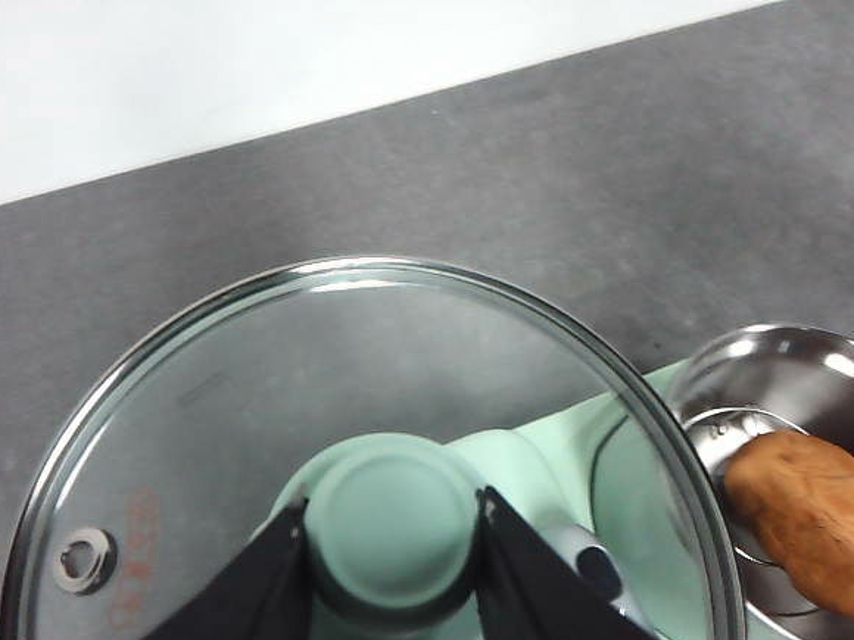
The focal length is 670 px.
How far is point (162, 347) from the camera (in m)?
0.162
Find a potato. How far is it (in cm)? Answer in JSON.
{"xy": [789, 478], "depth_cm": 31.5}
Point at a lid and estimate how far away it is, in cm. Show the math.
Location: (142, 493)
Opposite edges: (37, 480), (706, 480)
Size in pixels = 706 − 37 = 669 px
Real size ≈ 15.1 cm
Distance from the camera = focal length × real size ÷ size in pixels = 670 × 15.1 ÷ 669 = 15.1 cm
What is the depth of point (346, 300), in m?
0.176
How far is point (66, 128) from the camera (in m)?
0.466
